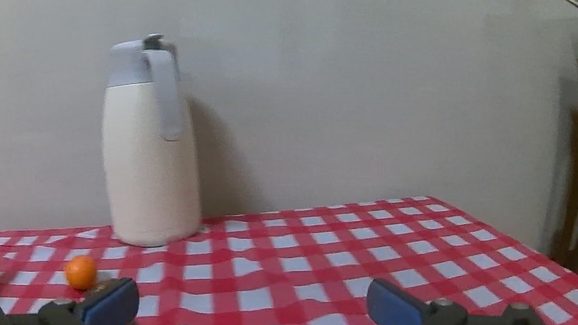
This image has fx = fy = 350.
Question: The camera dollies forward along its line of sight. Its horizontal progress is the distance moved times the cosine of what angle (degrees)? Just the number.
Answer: 12

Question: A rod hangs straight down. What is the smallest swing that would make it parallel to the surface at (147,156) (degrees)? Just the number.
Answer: 0

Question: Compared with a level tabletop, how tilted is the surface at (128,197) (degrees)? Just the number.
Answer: 89

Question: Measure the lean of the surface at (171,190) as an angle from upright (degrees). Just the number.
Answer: 1

